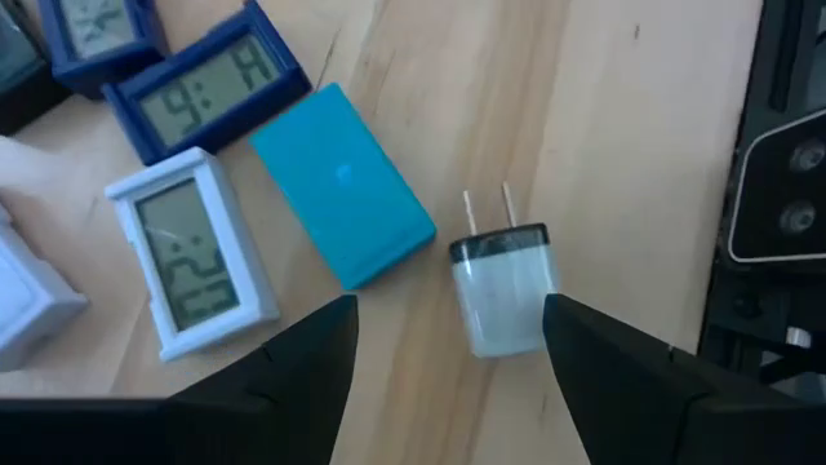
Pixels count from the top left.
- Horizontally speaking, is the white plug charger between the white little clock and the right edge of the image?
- yes
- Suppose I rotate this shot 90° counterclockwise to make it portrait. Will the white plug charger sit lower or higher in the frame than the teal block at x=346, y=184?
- higher
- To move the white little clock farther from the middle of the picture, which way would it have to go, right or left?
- left
